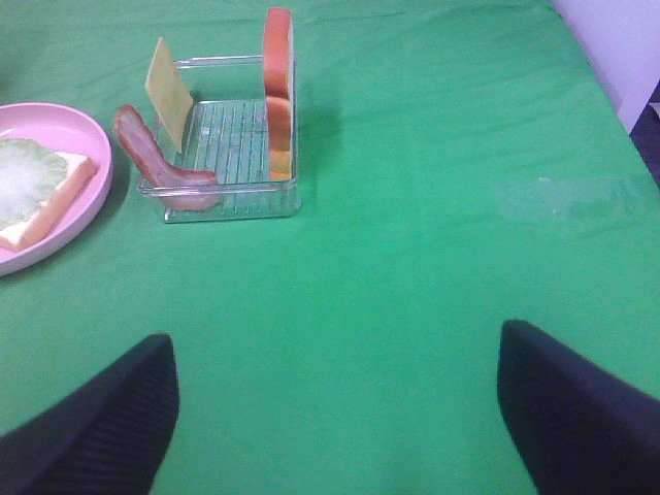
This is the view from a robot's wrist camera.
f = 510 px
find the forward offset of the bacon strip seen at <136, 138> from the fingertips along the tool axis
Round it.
13 inches
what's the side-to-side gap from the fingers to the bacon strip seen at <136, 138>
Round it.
6 inches to the left
